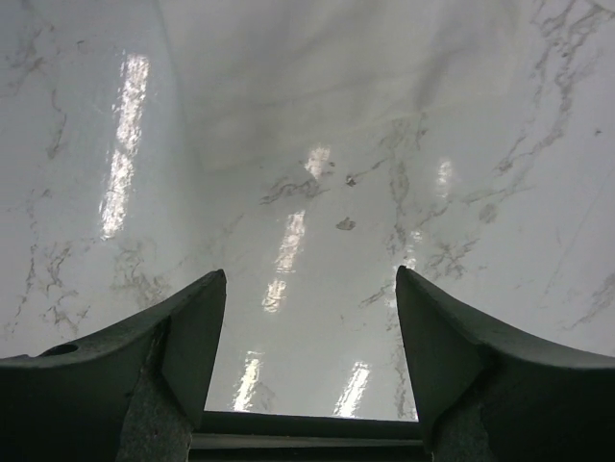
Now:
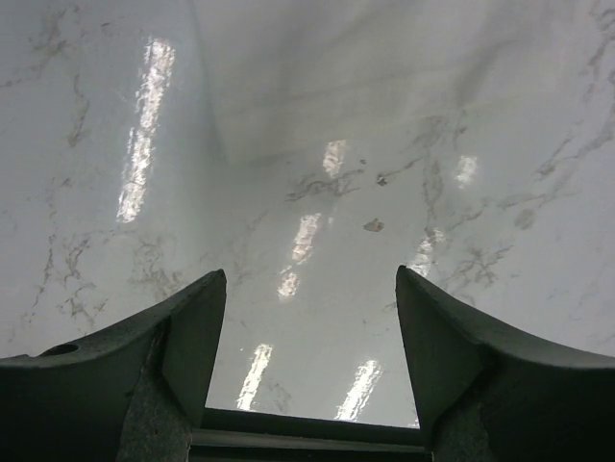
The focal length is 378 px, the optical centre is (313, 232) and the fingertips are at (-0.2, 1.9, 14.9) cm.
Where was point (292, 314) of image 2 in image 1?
[272, 313]
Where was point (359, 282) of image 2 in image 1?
[335, 279]
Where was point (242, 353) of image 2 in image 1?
[226, 354]
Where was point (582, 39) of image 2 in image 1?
[527, 46]
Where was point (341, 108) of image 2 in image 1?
[308, 114]
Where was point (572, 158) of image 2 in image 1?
[527, 154]
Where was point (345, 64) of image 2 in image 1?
[310, 72]
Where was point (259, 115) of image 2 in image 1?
[231, 123]
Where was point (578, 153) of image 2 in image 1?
[533, 150]
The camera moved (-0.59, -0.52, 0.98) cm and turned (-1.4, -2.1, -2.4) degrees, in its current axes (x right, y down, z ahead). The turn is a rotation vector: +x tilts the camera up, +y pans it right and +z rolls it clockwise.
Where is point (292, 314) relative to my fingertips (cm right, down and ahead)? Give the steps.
Same point in image 1: (272, 313)
Lens distortion: small
Without the rotation = (272, 313) rotated by (1.4, 2.1, 2.4) degrees = (283, 302)
Shift in y = 302 - 314 = -12 px
Pixels from centre = 302 - 232 = 70 px
Depth = (focal length × move down - pixels from centre × move ahead) / shift = (378 × (-0.52) - 70 × 0.98) / (-12) = (-196.56 - 68.6) / (-12) = -265.16 / (-12) = 22.1 cm
Right of the camera = (x - centre x) × depth / focal length = (292 - 313) × 22.1 / 378 = -1.2 cm
Down from the camera = (y - centre y) × depth / focal length = (314 - 232) × 22.1 / 378 = 4.8 cm
Offset = (right, down, depth) - fingertips = (-1.2, 4.8, 22.1) - (-0.2, 1.9, 14.9) = (-1.0, 2.9, 7.2) cm
If I closed now, would that point be between the fingertips? no
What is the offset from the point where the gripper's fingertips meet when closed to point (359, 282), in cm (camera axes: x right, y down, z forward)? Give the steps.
Same point in image 1: (335, 279)
Lens distortion: small
Without the rotation = (335, 279) rotated by (1.4, 2.1, 2.4) degrees = (347, 271)
Shift in x = 347 - 359 = -12 px
Pixels from centre = 347 - 313 = 34 px
Depth = (focal length × move right - pixels from centre × move ahead) / shift = (378 × (-0.59) - 34 × 0.98) / (-12) = (-223.02 - 33.32) / (-12) = -256.34 / (-12) = 21.4 cm
Right of the camera = (x - centre x) × depth / focal length = (359 - 313) × 21.4 / 378 = 2.6 cm
Down from the camera = (y - centre y) × depth / focal length = (282 - 232) × 21.4 / 378 = 2.8 cm
Offset = (right, down, depth) - fingertips = (2.6, 2.8, 21.4) - (-0.2, 1.9, 14.9) = (2.8, 0.9, 6.5) cm
If I closed now, would that point be between the fingertips? no
